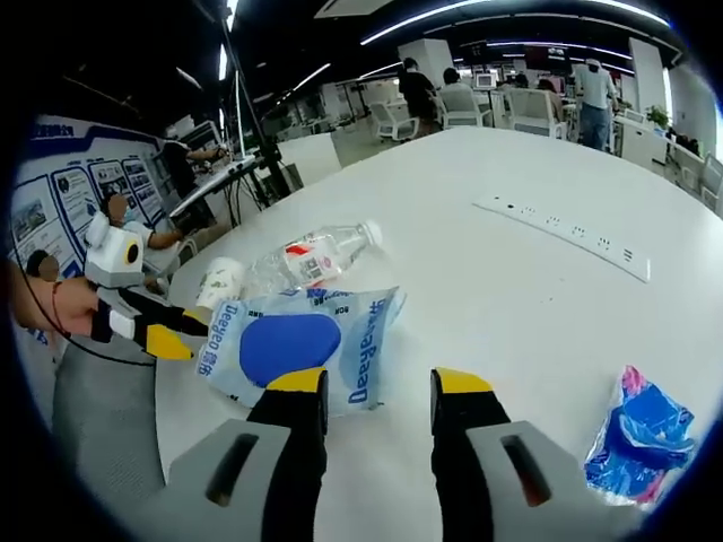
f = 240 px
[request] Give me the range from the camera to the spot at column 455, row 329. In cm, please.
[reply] 19.3 centimetres
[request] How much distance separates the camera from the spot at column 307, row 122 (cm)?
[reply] 464.3 centimetres
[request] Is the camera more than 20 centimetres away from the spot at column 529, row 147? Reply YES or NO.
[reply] YES
